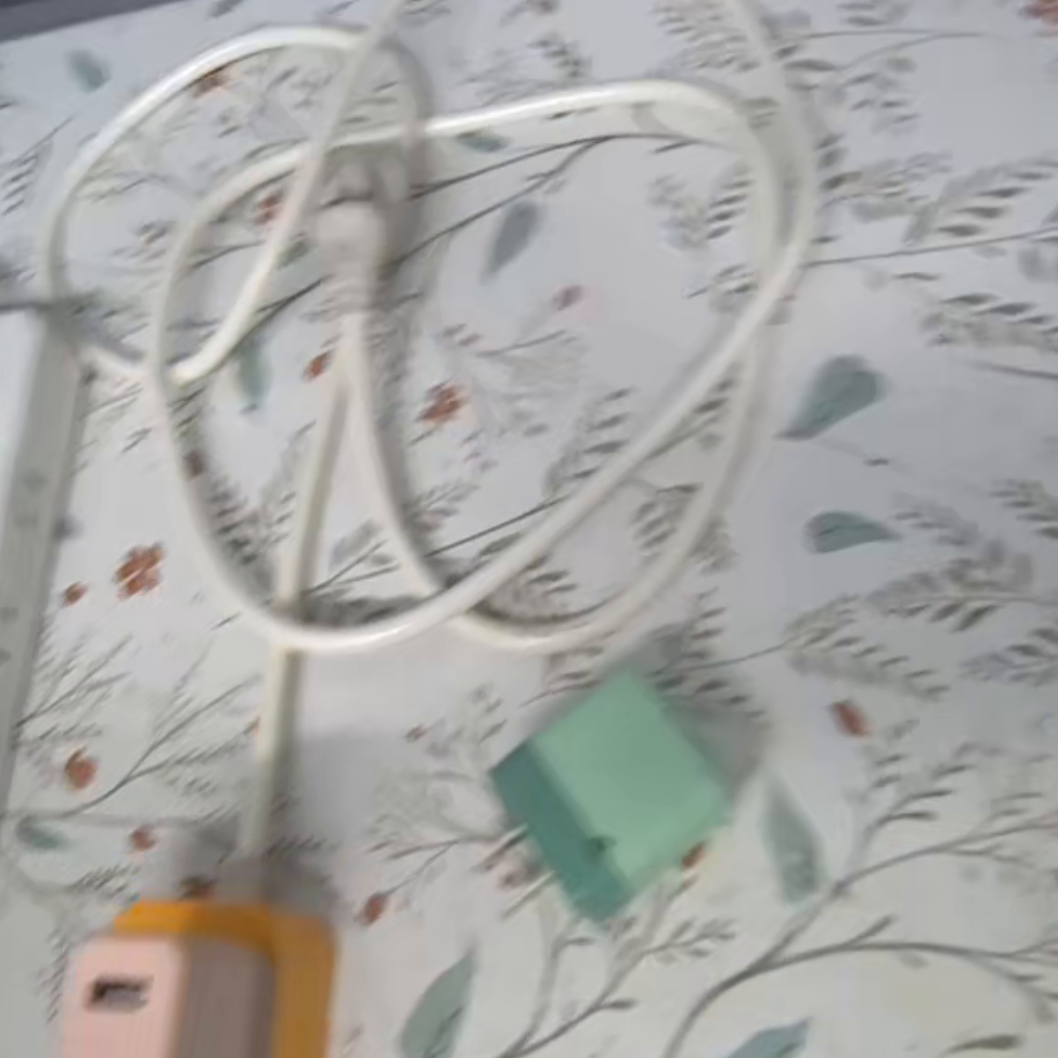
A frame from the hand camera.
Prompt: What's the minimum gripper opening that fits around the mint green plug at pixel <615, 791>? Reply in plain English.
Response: I'd put it at 4.5 centimetres.

